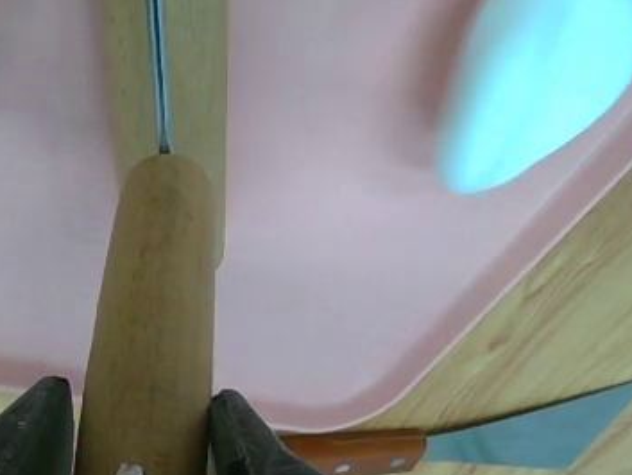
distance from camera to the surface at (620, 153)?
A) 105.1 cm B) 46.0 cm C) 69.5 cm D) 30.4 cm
D

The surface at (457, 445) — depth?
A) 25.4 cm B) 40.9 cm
B

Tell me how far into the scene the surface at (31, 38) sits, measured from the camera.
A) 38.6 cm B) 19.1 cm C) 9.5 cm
B

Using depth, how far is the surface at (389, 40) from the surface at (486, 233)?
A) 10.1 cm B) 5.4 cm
A

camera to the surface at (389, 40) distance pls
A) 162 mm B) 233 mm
B

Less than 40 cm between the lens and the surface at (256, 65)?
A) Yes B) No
A

